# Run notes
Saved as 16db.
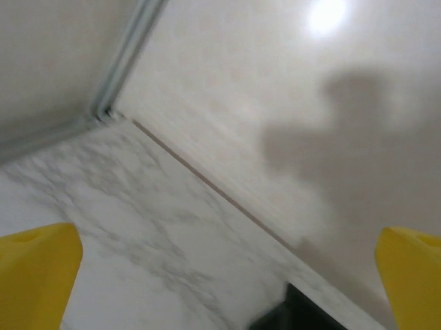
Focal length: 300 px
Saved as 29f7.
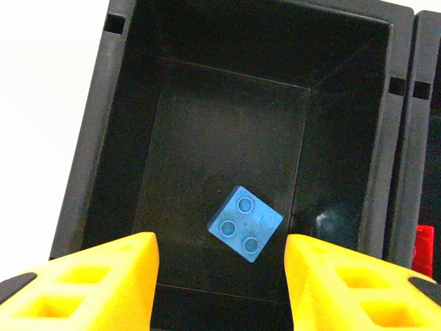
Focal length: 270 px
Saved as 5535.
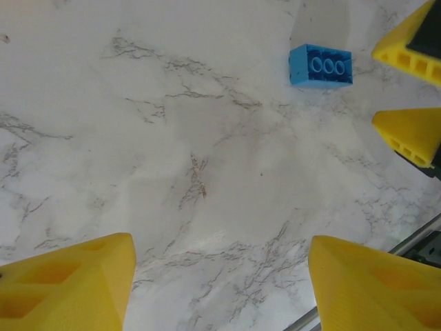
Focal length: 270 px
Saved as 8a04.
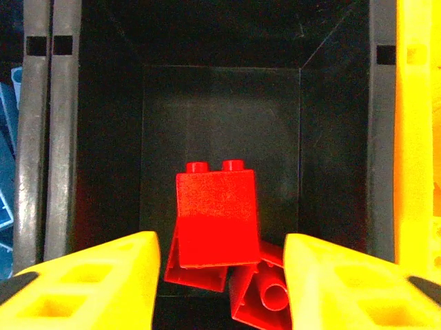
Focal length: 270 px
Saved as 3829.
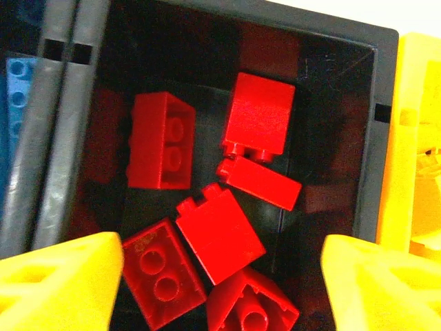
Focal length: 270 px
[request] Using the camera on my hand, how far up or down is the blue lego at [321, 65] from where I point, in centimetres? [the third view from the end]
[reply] up 3.1 cm
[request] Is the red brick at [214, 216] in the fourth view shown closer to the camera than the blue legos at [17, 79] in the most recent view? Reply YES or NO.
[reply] YES
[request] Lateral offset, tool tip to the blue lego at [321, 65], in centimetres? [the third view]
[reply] right 8.7 cm
